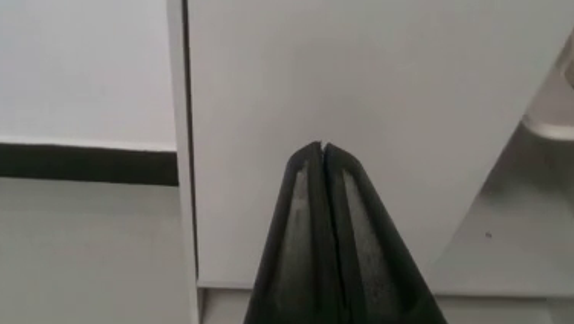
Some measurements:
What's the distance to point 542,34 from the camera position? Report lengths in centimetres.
about 29.8 cm

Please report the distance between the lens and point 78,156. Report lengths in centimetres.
about 70.4 cm

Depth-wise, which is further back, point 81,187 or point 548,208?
point 81,187

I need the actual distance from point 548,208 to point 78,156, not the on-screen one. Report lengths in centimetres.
about 62.9 cm

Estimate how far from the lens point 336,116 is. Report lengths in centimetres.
about 33.7 cm

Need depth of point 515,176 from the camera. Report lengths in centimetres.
about 66.2 cm

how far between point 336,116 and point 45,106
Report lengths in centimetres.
about 47.2 cm

